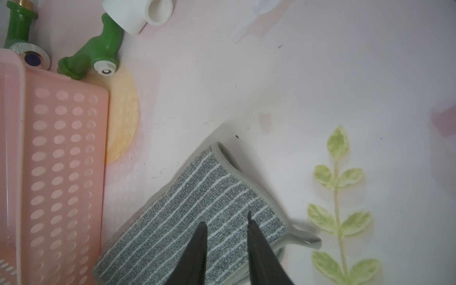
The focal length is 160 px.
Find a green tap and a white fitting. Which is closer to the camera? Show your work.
Green tap: pixel (97, 54), depth ~ 19.2 cm
White fitting: pixel (135, 13), depth ~ 17.0 cm
Compare the depths: 17.0 < 19.2
Closer: white fitting
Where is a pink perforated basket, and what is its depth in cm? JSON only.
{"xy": [54, 109], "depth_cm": 16.4}
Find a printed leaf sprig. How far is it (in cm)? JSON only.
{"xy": [363, 271], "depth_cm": 14.9}
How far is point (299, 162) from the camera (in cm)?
15.9
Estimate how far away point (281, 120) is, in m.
0.161
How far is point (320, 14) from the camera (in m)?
0.147
